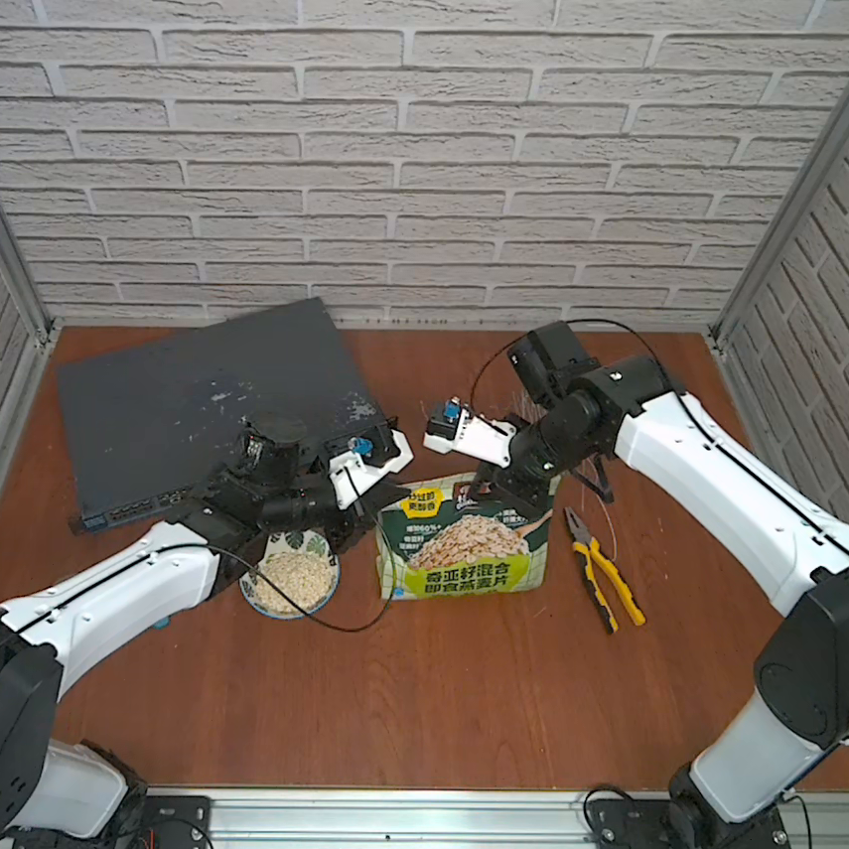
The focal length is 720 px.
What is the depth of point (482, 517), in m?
0.844
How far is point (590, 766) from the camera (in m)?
0.808
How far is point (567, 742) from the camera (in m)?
0.822
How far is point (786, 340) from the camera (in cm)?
110.9
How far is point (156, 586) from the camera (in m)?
0.551
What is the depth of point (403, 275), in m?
1.194
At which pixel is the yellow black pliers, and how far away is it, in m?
(589, 551), 0.954 m
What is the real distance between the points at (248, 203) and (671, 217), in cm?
64.6
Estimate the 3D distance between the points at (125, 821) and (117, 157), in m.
0.828
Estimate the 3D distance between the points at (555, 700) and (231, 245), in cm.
79.3
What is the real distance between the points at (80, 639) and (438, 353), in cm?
83.2
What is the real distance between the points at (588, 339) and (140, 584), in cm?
92.2
